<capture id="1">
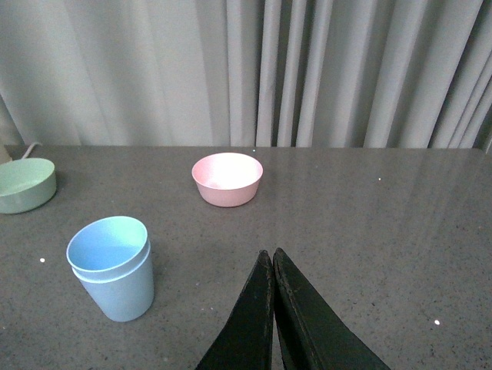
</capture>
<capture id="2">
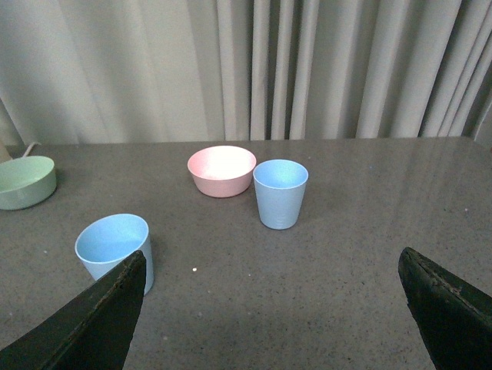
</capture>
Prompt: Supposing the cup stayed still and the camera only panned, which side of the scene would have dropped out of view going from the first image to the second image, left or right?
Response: Right.

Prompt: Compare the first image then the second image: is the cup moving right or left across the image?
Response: Right.

